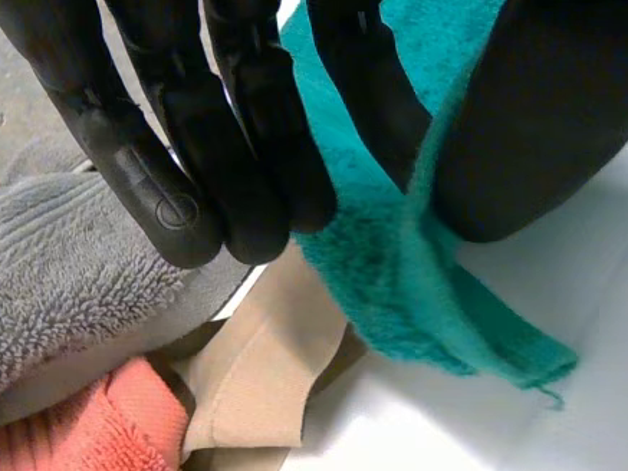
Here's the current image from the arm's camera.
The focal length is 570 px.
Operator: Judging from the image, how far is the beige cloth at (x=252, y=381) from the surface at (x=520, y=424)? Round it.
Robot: 8 centimetres.
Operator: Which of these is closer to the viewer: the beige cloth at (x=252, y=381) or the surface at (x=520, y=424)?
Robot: The surface at (x=520, y=424).
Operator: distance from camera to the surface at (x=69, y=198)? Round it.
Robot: 22 centimetres.
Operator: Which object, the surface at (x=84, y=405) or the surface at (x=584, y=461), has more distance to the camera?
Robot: The surface at (x=84, y=405).
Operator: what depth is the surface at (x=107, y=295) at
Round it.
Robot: 18 centimetres.
